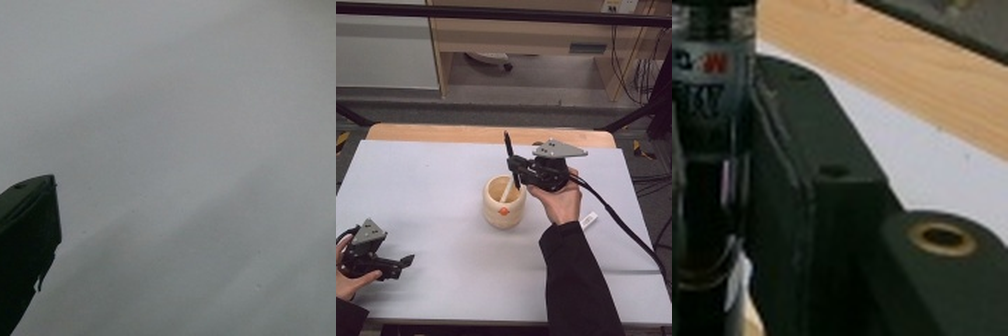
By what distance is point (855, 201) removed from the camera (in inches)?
3.09

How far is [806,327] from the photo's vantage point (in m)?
0.081

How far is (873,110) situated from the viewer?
0.402 metres

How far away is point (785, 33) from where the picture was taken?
1.560ft

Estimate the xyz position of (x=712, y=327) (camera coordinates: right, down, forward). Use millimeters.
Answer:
(-16, 20, 98)

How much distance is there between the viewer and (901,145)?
38.8 centimetres

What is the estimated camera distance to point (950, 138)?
0.395 meters

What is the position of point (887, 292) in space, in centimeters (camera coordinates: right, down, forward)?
(0.4, 1.1, 7.2)

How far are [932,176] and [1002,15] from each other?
4.226 feet

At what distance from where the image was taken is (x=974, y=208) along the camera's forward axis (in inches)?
14.39

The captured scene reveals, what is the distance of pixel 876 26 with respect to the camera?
493 millimetres

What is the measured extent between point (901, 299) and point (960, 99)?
1.276ft

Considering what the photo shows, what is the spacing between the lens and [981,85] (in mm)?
462

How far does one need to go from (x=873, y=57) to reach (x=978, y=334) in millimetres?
413

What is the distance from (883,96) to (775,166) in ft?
1.189

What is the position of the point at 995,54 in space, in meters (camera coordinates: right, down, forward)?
(0.275, -0.213, 1.504)
